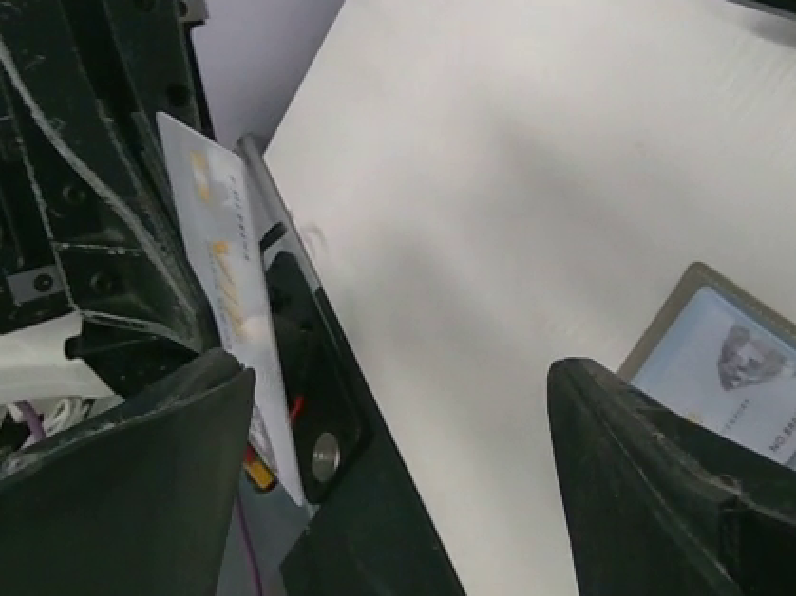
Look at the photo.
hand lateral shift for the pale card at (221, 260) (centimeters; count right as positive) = -4.0
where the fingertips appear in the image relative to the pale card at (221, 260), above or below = below
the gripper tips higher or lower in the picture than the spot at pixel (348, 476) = higher
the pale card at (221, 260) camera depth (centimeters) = 16.8
